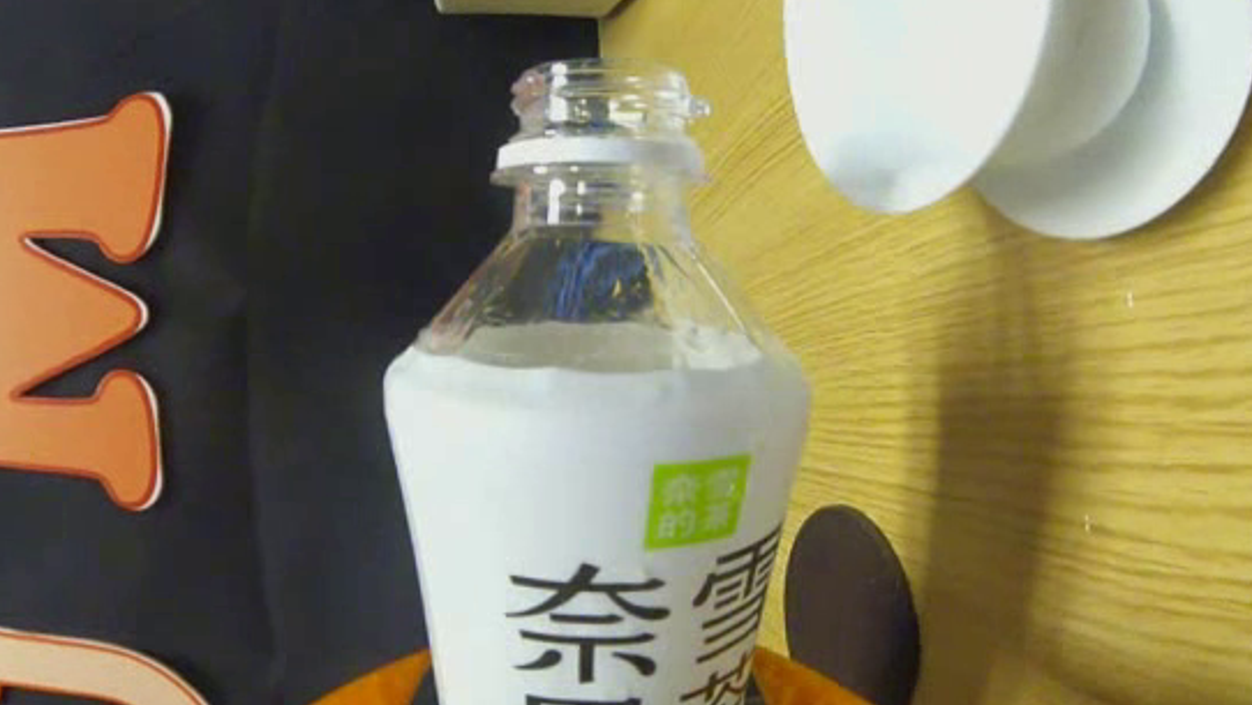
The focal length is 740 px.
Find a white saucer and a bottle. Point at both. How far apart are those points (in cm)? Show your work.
White saucer: pixel (1098, 188), depth ~ 9.5 cm
Bottle: pixel (594, 389), depth ~ 7.9 cm
Offset in the image plane ~ 8.9 cm
Depth offset = 9.5 - 7.9 = 1.6 cm
Straight-line distance = sqrt(offset in the image plane**2 + depth offset**2) = sqrt(8.9**2 + 1.6**2) = 9.0 cm
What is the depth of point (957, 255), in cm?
16.9
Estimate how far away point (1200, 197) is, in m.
0.089
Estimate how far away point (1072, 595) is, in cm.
12.1
